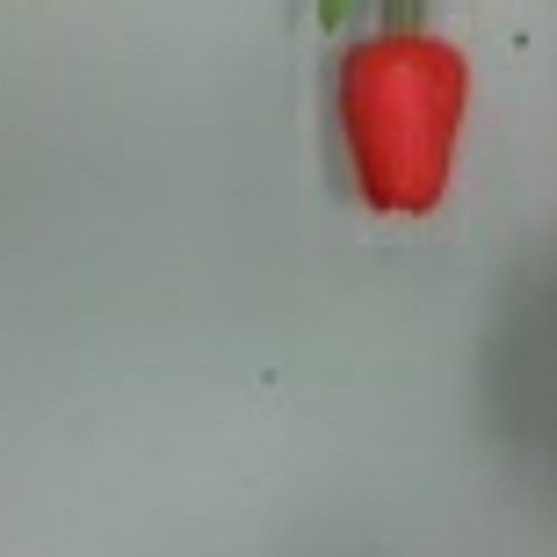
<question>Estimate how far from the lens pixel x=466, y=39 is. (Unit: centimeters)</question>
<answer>30.5 cm</answer>
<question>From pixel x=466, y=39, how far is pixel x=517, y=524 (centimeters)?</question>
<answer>15.5 cm</answer>
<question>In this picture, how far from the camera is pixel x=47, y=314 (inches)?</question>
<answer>13.1 in</answer>
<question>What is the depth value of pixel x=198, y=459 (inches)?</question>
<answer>13.7 in</answer>
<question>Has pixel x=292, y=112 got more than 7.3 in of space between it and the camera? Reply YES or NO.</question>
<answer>YES</answer>
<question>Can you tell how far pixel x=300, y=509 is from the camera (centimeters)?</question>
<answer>35.3 cm</answer>
